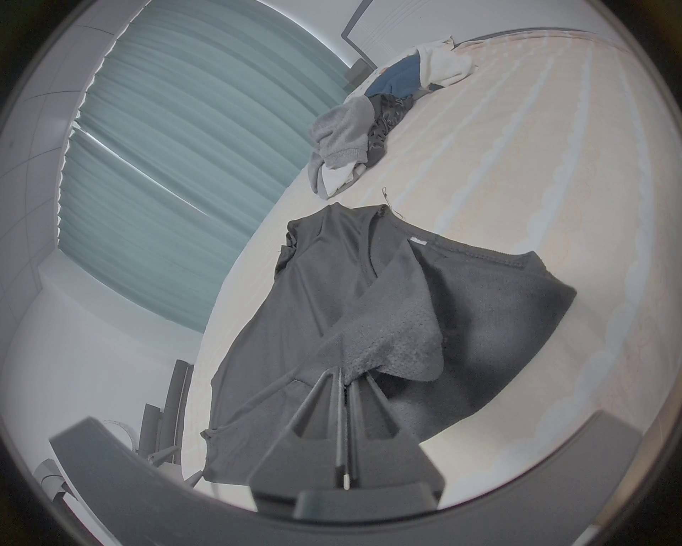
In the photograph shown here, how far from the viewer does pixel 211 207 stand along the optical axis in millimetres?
1316

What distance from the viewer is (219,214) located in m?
1.372

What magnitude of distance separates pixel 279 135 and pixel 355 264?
1.479 metres

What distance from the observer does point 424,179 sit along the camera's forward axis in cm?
19.6

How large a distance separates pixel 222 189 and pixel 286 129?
0.699 meters

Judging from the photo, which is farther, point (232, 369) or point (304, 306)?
point (232, 369)

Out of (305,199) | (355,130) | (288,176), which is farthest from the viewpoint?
(288,176)

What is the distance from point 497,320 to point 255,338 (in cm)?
36.8

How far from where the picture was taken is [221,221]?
1.407 metres

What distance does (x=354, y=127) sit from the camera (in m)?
0.288

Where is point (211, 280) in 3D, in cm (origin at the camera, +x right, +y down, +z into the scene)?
(-133.6, 7.4, 167.3)

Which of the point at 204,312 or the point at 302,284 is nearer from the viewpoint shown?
the point at 302,284

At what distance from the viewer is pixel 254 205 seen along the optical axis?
55.93 inches

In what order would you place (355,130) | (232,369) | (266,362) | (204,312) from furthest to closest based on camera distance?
1. (204,312)
2. (232,369)
3. (355,130)
4. (266,362)

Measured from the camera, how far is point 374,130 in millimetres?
324

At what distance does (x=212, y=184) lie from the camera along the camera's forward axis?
3.994ft

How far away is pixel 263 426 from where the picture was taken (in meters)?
0.186

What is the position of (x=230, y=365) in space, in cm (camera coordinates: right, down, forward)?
(-26.4, 22.1, 37.2)

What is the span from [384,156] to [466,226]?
0.246 meters

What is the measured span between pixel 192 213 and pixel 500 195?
1.863 meters

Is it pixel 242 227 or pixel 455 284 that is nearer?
pixel 455 284

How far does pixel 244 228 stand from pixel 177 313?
1485mm

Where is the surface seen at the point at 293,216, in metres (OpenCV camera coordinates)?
(-0.148, -0.179, 0.561)
